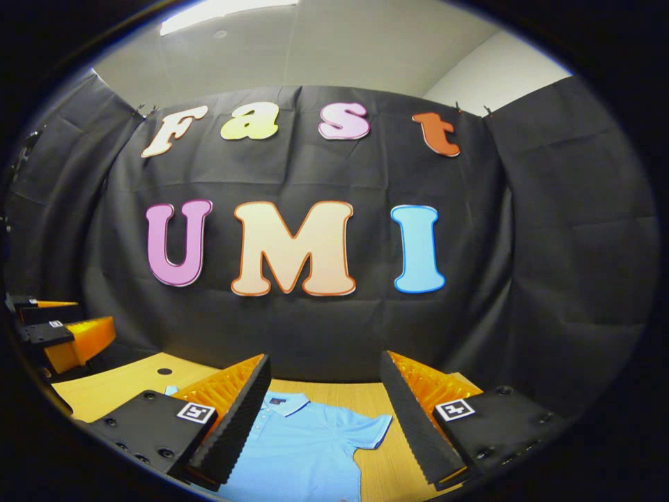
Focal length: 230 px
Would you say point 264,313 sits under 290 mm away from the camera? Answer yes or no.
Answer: no
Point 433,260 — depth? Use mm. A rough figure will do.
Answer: Its depth is about 648 mm.
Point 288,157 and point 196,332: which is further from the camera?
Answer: The more distant is point 288,157.
